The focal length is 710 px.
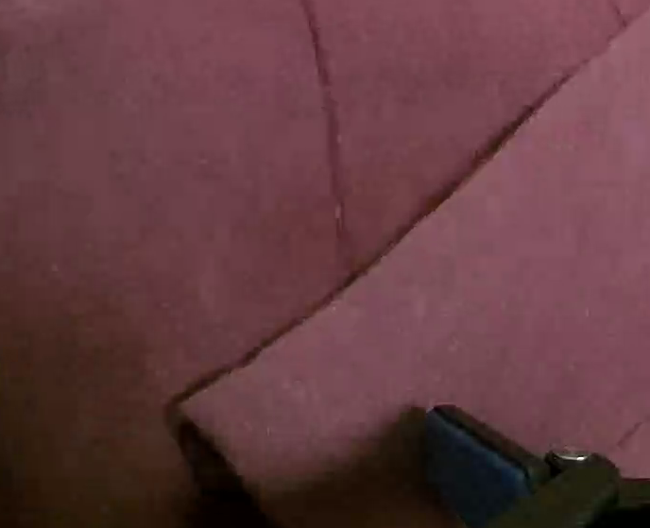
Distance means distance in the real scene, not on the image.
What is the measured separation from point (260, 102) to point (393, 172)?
1.85 inches

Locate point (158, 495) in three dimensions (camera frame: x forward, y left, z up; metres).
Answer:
(0.161, 0.038, -0.056)

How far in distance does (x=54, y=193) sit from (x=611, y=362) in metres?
0.171

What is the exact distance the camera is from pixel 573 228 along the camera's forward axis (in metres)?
0.215

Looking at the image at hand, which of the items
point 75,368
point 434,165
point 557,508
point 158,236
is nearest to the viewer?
point 557,508

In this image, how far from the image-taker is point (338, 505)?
166mm

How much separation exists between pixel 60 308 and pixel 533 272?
0.135 metres

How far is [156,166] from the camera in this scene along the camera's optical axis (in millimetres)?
202

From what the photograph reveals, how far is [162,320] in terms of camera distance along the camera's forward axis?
181 mm

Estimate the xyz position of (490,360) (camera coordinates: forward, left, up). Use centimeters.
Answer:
(19.2, -4.6, -2.6)

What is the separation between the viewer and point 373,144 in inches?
8.74

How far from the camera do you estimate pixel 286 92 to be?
0.735 feet

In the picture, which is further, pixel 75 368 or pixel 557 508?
pixel 75 368

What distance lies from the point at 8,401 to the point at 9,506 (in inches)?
1.07

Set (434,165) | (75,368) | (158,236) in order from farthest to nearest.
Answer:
1. (434,165)
2. (158,236)
3. (75,368)

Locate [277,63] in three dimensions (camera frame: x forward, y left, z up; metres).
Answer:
(0.229, 0.015, 0.066)

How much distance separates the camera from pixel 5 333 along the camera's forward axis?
17.0 centimetres

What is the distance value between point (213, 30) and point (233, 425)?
13.4 cm

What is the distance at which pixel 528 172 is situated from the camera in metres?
0.220

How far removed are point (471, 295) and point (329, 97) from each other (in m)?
0.079

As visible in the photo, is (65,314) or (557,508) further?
(65,314)

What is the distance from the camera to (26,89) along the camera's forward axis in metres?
0.198
